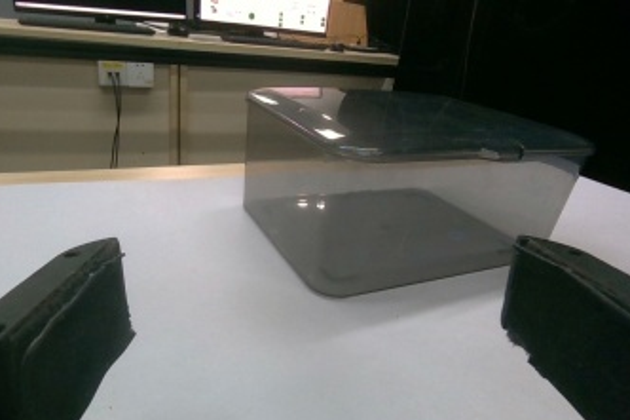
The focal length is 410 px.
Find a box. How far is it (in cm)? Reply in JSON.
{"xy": [403, 179], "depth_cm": 24.2}
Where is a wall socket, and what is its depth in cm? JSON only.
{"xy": [135, 71], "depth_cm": 131.6}
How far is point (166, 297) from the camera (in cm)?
25.6
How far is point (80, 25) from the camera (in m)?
1.41
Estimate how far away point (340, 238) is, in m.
0.25
